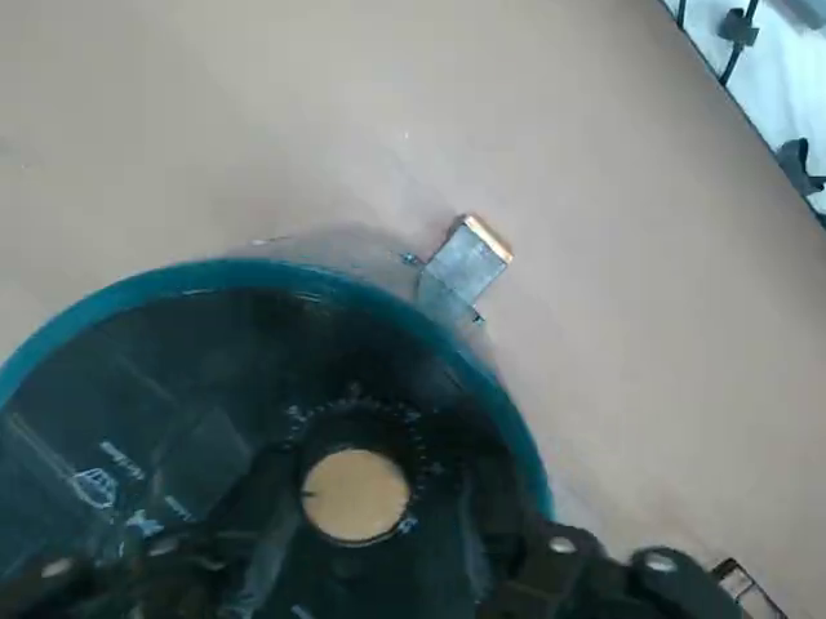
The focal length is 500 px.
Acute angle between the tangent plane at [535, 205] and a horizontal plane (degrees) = 0
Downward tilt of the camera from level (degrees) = 82
